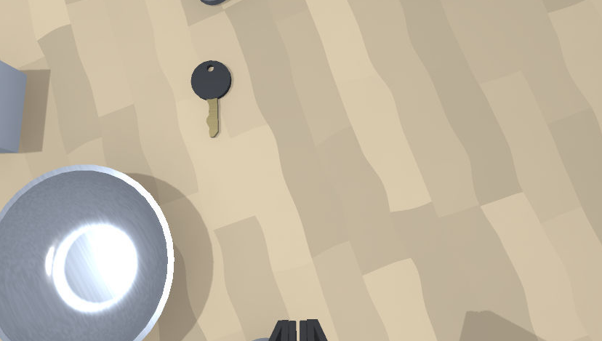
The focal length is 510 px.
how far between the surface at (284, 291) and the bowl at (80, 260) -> 4.4 in
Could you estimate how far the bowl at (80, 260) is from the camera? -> 10.7 in
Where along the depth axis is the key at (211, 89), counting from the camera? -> 11.0 in
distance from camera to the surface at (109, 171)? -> 10.0 in
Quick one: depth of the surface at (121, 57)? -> 11.6 in
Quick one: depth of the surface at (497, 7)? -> 10.7 in
